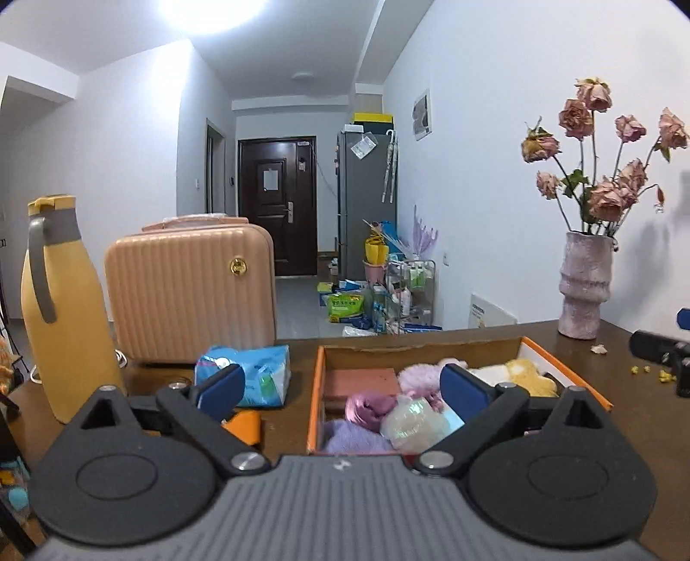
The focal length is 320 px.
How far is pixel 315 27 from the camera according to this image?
7.255 ft

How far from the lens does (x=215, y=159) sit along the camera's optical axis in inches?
142.49

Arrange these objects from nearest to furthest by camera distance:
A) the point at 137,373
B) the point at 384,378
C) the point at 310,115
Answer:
1. the point at 384,378
2. the point at 137,373
3. the point at 310,115

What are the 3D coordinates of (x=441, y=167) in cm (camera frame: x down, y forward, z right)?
(-77.9, 191.5, 63.4)

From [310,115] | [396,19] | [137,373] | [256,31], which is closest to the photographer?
[137,373]

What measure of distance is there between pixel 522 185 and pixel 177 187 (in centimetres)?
252.7

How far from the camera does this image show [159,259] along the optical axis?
0.46m

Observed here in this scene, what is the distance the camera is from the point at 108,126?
2113 millimetres

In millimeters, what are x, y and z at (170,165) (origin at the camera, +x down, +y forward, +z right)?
(-1030, 2303, -1459)

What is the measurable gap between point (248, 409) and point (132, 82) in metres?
3.22

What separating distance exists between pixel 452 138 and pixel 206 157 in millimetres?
2646

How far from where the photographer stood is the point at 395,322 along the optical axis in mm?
2296

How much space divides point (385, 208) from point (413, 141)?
0.80 meters

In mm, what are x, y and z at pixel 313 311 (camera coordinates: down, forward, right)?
(236, 3236, -302)

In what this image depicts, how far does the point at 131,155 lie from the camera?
87.28 inches

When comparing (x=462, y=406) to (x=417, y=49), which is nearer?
(x=462, y=406)

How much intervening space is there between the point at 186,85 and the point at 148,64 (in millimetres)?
490

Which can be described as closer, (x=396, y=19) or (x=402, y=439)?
(x=402, y=439)

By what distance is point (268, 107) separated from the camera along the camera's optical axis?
409.9 centimetres

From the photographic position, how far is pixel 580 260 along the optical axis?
0.56m

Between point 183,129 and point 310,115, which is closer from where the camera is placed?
point 183,129

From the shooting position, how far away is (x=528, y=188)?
3.514 feet

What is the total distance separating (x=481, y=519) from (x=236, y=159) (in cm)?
503.3
